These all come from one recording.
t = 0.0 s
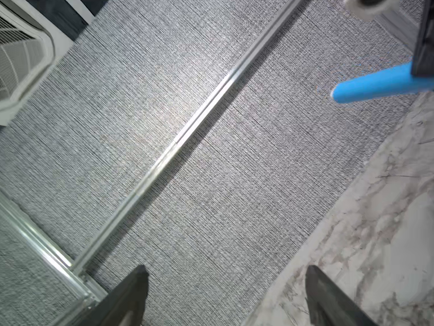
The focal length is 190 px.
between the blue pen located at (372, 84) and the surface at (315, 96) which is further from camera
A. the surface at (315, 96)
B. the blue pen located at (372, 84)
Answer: A.
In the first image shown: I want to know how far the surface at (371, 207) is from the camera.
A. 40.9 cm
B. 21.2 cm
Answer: A.
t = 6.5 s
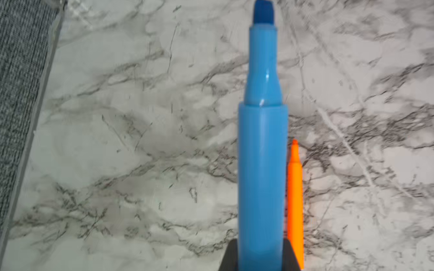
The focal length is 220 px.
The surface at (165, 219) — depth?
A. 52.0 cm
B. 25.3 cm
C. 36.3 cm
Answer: B.
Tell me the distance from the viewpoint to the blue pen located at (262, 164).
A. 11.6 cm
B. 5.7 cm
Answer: B.
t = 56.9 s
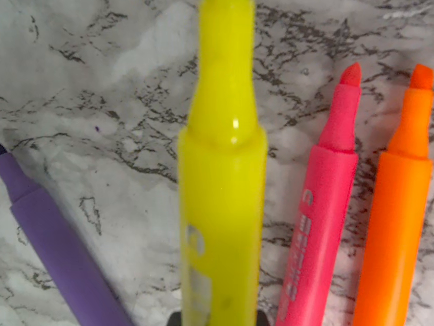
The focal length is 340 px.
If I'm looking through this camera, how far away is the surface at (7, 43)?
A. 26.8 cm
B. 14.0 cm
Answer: B.
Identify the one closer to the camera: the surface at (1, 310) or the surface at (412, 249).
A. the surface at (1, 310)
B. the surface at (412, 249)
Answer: B.
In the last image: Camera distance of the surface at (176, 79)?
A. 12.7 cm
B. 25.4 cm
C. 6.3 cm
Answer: A.
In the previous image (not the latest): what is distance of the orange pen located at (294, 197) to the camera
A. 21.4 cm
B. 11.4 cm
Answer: A.
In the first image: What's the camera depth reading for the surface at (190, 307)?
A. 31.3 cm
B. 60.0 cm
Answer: B.
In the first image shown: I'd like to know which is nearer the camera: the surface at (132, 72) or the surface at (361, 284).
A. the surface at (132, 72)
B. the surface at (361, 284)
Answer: B.
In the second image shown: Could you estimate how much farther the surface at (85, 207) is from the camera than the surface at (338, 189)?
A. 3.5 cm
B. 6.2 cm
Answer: B.
